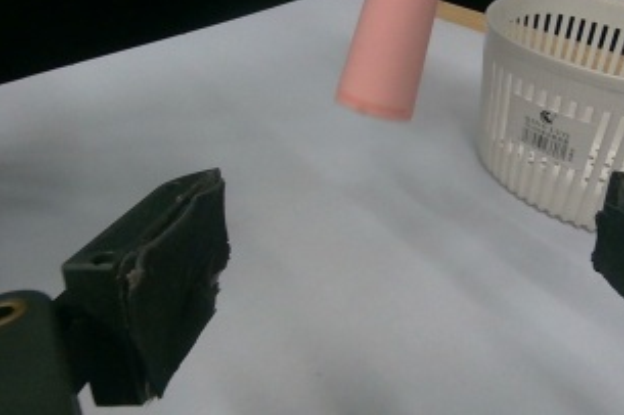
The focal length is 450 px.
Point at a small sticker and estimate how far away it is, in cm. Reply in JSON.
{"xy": [559, 135], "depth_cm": 23.3}
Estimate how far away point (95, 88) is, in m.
0.43
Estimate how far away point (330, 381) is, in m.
0.20
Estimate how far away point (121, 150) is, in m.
0.35
